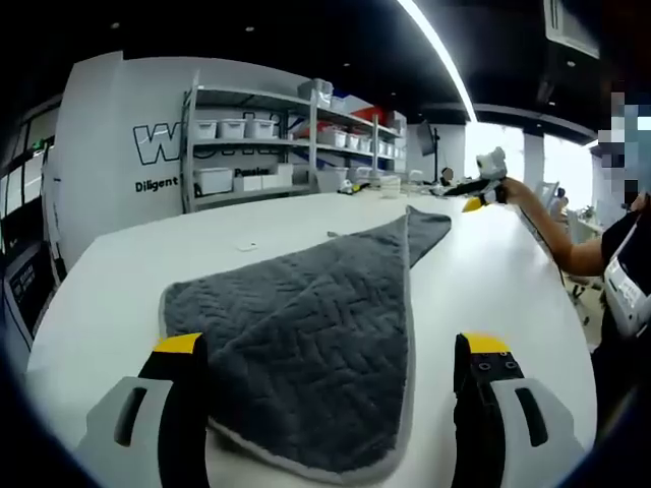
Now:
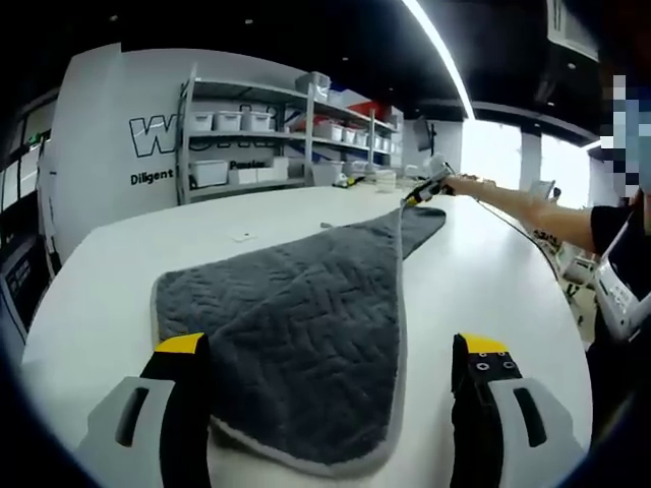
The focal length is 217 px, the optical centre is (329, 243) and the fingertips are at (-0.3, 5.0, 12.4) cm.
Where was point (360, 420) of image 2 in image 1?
[369, 429]
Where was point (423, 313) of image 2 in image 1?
[430, 321]
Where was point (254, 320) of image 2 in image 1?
[263, 334]
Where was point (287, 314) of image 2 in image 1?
[295, 327]
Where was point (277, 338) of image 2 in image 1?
[285, 350]
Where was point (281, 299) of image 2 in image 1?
[289, 311]
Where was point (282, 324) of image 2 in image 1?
[290, 336]
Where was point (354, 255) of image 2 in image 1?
[360, 266]
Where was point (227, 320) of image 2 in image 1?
[236, 333]
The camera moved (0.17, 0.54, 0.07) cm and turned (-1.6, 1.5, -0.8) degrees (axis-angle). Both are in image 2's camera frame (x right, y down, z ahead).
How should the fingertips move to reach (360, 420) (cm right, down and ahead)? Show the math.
Match in image 1: (369, 429)
Lens distortion: too large to triangulate
Depth by eye: about 9.5 cm
Right of the camera: about 1.8 cm
Down from the camera: about 10.4 cm
Offset = (right, down, depth) - fingertips = (1.8, 10.4, 9.5) - (-0.3, 5.0, 12.4) = (2.1, 5.4, -2.9) cm
If I closed now, would that point be between the fingertips? no
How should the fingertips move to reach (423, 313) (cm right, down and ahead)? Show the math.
Match in image 1: (430, 321)
Lens distortion: too large to triangulate
Depth by eye: about 20.4 cm
Right of the camera: about 9.9 cm
Down from the camera: about 7.3 cm
Offset = (right, down, depth) - fingertips = (9.9, 7.3, 20.4) - (-0.3, 5.0, 12.4) = (10.2, 2.3, 8.0) cm
If I closed now, would that point be between the fingertips? no
